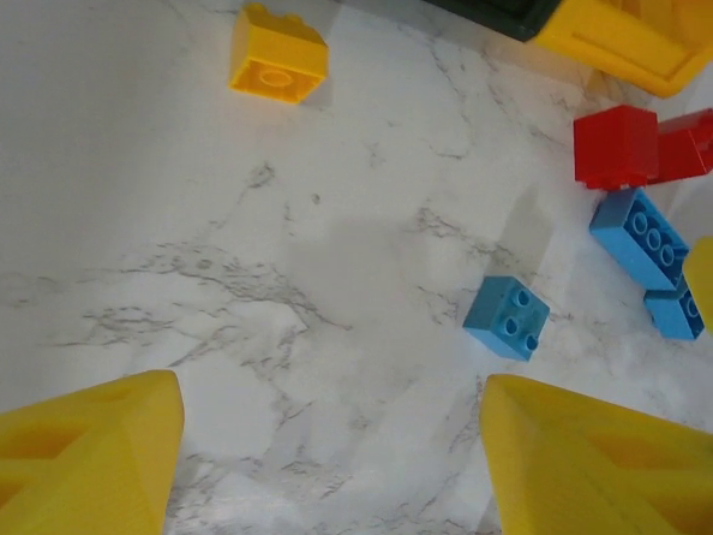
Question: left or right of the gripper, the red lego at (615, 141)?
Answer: Pretty sure it's right.

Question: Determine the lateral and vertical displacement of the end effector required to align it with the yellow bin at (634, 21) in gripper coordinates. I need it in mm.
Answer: In the end effector's frame, pointing the fingers straight at the yellow bin at (634, 21) calls for a shift of 155 mm to the right and 57 mm up.

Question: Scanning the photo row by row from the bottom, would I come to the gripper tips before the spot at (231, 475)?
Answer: No.

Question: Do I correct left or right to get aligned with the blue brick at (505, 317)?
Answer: Right, that's it.

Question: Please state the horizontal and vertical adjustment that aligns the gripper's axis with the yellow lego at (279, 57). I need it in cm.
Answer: The gripper should go 2.1 cm to the left and 4.9 cm up.

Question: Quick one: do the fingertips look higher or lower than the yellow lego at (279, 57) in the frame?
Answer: The fingertips are lower in the frame.

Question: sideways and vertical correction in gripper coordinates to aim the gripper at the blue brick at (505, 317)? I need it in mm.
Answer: Aligning the claw with the blue brick at (505, 317) in the gripper frame takes 83 mm to the right and 68 mm down.

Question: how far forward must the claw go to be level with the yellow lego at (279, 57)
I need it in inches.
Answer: Around 4.6 in forward.

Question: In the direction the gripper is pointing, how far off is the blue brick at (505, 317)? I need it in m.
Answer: 0.115 m along the approach axis.

